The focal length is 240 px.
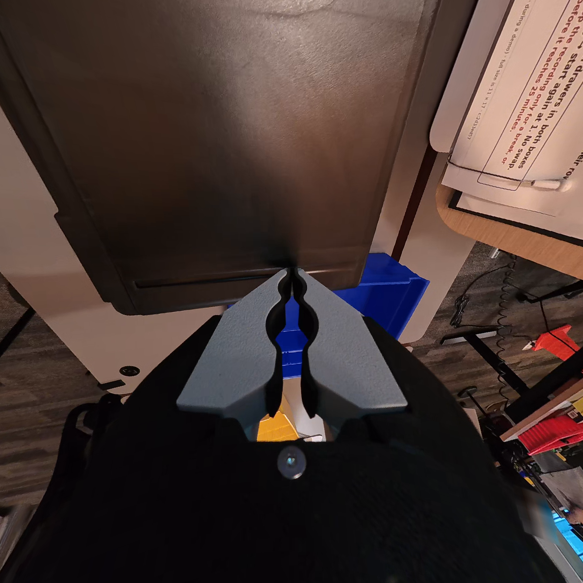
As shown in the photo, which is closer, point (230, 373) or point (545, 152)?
point (230, 373)

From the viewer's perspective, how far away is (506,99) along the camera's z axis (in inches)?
8.04

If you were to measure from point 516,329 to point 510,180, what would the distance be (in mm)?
2871

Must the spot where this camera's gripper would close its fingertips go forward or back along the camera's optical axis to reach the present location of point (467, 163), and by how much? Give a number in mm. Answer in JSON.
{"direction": "forward", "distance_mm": 88}

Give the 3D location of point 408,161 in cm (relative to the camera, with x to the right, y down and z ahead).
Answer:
(16.5, -18.4, 34.5)

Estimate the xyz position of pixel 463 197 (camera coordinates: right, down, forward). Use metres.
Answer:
(0.187, -0.102, 0.265)

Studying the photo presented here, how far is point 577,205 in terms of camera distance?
0.688 ft

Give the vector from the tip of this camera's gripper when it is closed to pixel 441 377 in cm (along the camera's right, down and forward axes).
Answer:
(162.5, 94.6, 249.4)

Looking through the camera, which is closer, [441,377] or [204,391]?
[204,391]

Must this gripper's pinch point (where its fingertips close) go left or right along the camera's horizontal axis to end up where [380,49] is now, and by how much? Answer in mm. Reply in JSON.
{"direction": "right", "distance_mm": 35}

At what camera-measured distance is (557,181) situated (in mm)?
209

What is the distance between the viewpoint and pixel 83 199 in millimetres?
105

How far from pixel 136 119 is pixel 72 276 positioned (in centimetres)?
35.6

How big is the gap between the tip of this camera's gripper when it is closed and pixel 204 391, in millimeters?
98

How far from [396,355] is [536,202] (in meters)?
0.26

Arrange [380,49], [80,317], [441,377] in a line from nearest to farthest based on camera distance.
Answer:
[380,49] → [80,317] → [441,377]

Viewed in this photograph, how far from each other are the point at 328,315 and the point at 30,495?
12.879ft

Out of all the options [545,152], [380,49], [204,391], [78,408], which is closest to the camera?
[204,391]

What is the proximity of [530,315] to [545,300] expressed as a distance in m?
0.17

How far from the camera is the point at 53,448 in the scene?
1.94 m

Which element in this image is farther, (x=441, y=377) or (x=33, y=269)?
(x=441, y=377)

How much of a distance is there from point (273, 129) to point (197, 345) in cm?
9.3

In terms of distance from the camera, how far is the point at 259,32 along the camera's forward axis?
0.280 feet

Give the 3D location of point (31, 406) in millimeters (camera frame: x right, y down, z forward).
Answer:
(-1670, 740, 1571)

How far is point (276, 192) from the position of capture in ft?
0.40

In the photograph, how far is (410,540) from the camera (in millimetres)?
40

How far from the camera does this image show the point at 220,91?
0.304 ft
